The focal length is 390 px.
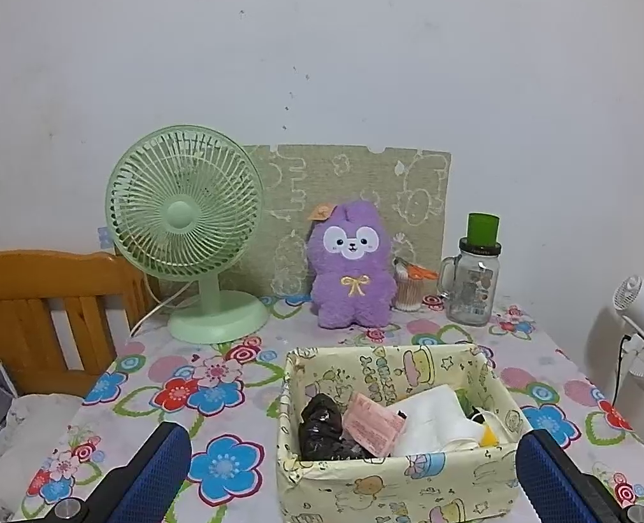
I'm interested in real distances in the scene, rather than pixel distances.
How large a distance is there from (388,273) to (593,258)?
0.524 meters

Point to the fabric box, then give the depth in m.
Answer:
(390,497), 0.239 m

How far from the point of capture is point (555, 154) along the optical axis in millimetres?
680

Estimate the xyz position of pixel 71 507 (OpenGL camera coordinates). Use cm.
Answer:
(-5.7, -5.1, -6.0)

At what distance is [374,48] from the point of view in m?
0.624

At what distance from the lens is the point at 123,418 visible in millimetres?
403

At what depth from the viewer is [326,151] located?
0.683 meters

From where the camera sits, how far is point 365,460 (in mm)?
232

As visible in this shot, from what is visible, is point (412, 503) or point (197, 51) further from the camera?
point (197, 51)

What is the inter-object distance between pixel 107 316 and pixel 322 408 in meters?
0.644

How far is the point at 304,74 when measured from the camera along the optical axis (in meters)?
0.638

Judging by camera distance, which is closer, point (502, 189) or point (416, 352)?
point (416, 352)

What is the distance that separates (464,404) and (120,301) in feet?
2.265

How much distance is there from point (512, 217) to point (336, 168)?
36.2 centimetres

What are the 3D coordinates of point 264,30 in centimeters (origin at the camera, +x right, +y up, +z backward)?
(-10.7, 41.5, -60.8)

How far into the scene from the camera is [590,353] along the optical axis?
2.698 ft

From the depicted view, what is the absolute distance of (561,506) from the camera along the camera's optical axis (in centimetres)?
6.6

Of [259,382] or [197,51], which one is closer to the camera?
[259,382]
